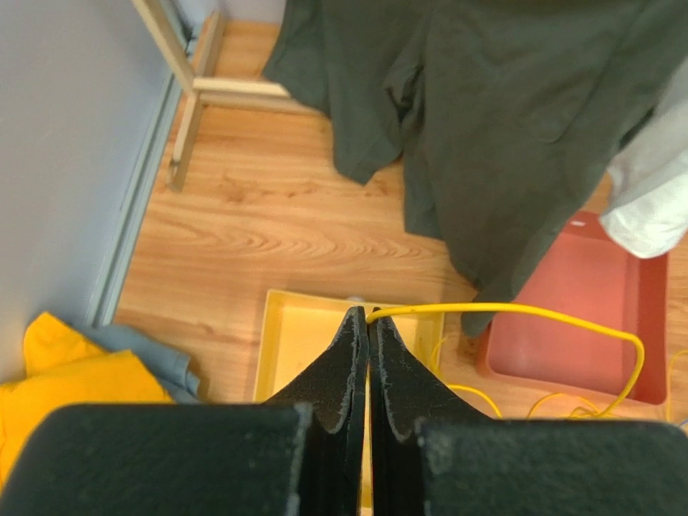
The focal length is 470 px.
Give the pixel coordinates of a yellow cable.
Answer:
[510, 308]

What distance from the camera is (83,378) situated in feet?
1.511

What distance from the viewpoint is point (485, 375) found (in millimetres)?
490

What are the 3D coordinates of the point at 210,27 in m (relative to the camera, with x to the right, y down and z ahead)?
(-0.186, -0.321, 0.659)

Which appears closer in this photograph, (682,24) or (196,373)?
(682,24)

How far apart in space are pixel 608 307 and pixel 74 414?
0.592m

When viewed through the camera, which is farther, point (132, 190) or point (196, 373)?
point (132, 190)

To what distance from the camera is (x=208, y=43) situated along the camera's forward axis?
0.649 m

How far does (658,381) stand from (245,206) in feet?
1.650

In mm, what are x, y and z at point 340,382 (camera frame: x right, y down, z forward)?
(-1, 23, 86)

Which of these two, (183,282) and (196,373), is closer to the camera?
(196,373)

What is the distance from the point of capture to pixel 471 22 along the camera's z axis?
34.5 centimetres

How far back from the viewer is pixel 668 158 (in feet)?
0.949

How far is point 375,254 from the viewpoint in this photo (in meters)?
0.562

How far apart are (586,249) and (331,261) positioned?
31.0 centimetres

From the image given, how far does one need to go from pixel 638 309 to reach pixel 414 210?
28.3 cm

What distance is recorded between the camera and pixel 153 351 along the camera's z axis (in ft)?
1.655

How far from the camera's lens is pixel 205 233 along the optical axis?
58.1 centimetres
